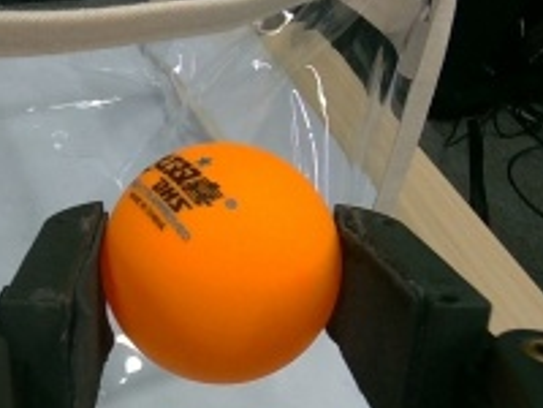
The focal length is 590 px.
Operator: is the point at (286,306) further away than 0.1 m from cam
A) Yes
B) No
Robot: B) No
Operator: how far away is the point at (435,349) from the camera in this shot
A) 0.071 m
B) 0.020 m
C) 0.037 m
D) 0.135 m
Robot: A) 0.071 m
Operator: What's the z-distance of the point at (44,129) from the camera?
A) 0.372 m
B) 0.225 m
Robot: A) 0.372 m
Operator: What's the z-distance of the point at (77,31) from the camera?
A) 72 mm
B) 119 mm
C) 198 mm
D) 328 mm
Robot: B) 119 mm
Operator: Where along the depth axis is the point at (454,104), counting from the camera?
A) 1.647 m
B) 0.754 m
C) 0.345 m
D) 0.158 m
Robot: A) 1.647 m
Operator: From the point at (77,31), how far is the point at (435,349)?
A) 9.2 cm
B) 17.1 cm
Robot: A) 9.2 cm
